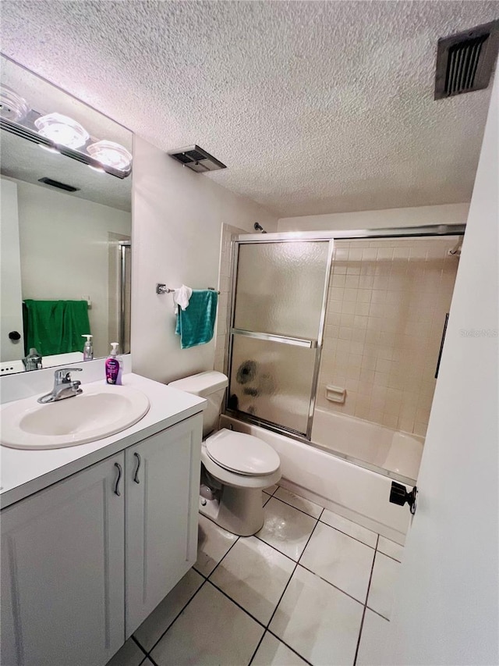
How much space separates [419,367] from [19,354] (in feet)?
8.39

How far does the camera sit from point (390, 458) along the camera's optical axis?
2.06m

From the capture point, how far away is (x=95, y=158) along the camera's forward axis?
47.4 inches

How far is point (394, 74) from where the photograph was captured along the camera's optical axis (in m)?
0.89

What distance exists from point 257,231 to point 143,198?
44.5 inches

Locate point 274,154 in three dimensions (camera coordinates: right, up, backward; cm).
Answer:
(14, 99, -144)

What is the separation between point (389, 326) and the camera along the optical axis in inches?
87.5

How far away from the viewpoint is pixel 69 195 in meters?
1.15

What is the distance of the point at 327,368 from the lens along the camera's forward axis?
97.2 inches

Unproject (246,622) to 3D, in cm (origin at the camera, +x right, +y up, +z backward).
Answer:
(-1, -126, -113)

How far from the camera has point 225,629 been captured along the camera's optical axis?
110 centimetres

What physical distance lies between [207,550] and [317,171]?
7.53 ft

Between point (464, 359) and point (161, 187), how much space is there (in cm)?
164

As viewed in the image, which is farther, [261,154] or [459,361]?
[261,154]

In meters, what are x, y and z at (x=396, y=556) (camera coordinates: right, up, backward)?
(0.85, -1.28, -1.49)

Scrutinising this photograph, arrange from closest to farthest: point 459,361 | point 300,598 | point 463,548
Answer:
1. point 463,548
2. point 459,361
3. point 300,598

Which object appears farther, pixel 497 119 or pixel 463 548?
pixel 497 119

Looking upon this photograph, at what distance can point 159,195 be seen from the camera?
1.51 metres

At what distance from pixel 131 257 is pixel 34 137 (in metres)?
0.57

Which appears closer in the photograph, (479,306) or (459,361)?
(479,306)

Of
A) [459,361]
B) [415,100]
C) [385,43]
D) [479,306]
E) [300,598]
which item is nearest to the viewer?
[479,306]

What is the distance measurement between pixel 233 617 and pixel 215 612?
0.27 ft

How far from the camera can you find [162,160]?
4.91 feet
